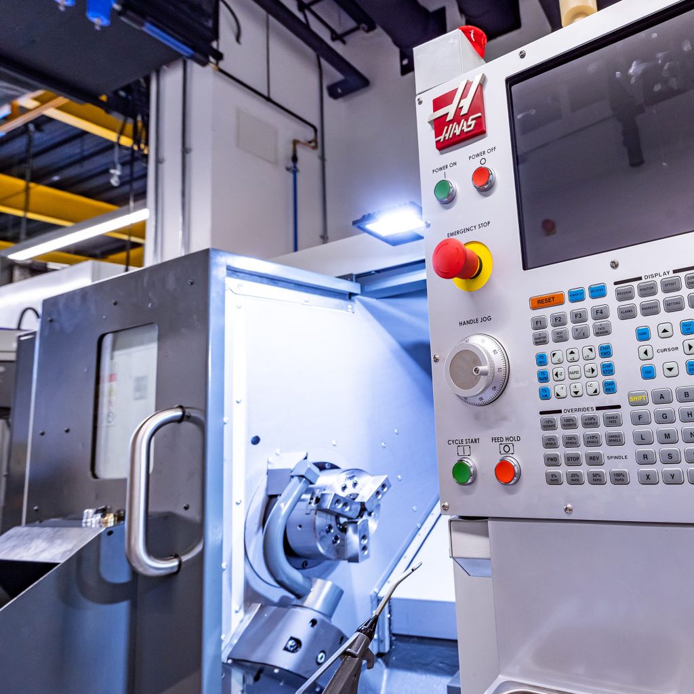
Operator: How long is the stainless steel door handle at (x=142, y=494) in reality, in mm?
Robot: 245
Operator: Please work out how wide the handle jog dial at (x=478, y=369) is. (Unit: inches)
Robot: 3.1
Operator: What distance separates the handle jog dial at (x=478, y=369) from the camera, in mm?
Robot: 1116
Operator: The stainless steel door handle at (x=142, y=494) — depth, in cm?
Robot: 136.3
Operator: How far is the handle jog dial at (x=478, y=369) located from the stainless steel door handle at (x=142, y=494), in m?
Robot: 0.564
